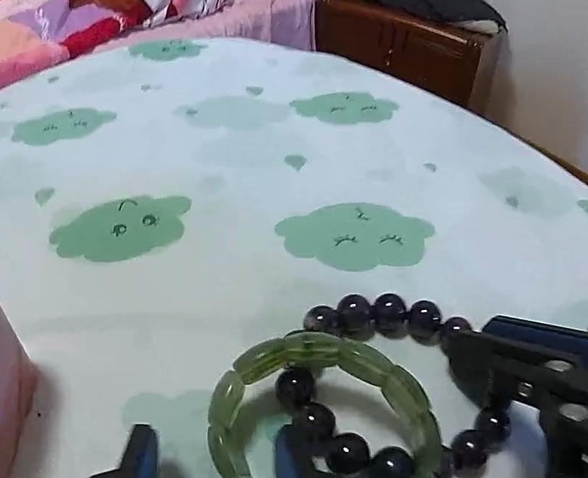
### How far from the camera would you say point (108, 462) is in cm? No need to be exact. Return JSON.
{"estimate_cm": 11}

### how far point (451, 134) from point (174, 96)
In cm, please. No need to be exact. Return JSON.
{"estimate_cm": 18}

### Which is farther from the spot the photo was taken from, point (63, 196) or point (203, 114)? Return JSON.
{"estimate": "point (203, 114)"}

